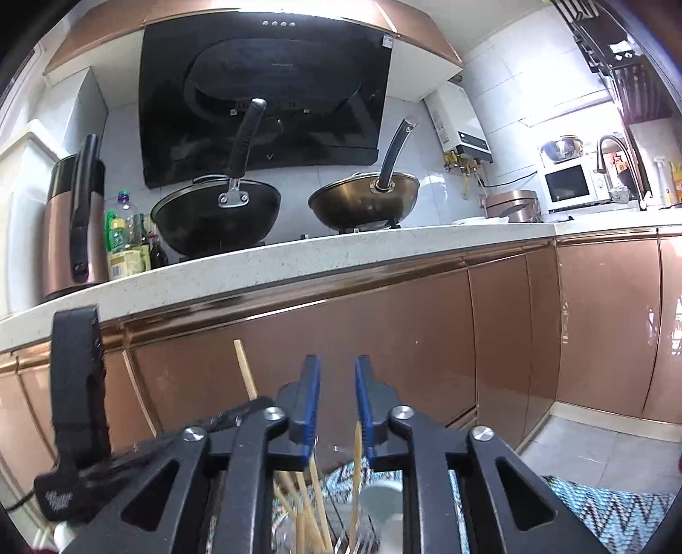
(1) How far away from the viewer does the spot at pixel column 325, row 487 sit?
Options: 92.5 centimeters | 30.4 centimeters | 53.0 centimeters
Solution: 30.4 centimeters
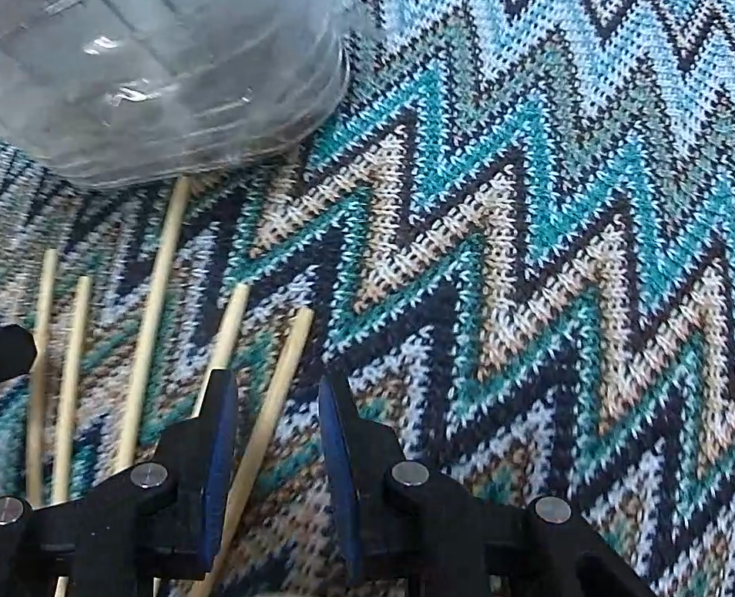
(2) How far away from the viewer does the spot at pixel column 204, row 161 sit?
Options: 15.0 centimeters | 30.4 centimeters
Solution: 15.0 centimeters
